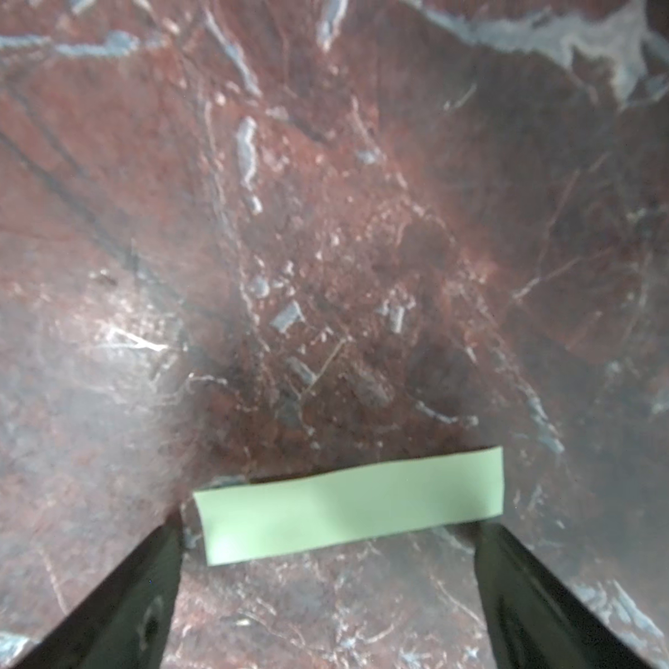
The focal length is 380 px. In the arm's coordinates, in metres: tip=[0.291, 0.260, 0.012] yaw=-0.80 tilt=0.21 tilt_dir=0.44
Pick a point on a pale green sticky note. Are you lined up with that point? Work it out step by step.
Pale green sticky note: pixel (389, 498)
Spot straight below the gripper: (328, 535)
Error right in the picture ≈ 0.015 m
Error up in the picture ≈ 0.010 m
Picture right, in the arm's axes = (cos(yaw), sin(yaw)) = (cos(-0.80), sin(-0.80)) = (0.697, -0.717)
Picture up, in the arm's axes = (-sin(yaw), cos(yaw)) = (0.717, 0.697)
Move = error right × picture right + error up × picture up = 0.015 × (0.697, -0.717) + 0.010 × (0.717, 0.697) = (0.018, -0.004) m
Target = tip + move = (0.291, 0.260) + (0.018, -0.004) = (0.309, 0.256) m
Distance to move = √(0.018² + (-0.004)²) = 0.018 m
Lined up (within 0.02 m)? 0.018 < 0.02, so yes
